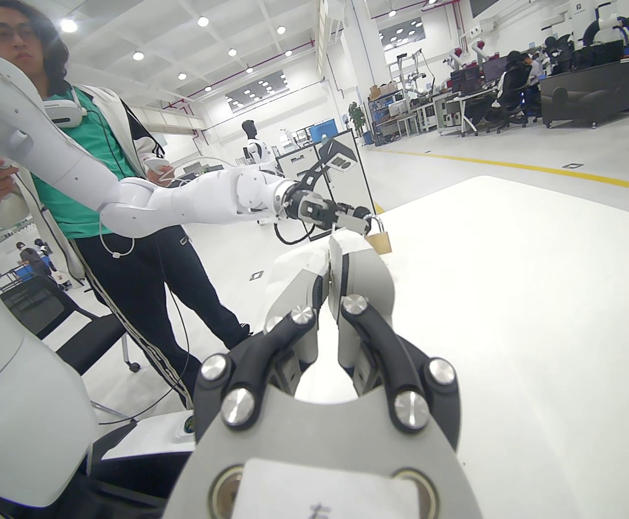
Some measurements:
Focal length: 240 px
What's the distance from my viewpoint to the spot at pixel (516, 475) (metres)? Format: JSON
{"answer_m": 0.136}
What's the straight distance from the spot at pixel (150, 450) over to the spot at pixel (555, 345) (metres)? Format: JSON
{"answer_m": 0.930}
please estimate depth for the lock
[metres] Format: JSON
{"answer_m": 0.404}
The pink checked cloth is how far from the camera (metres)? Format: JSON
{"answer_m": null}
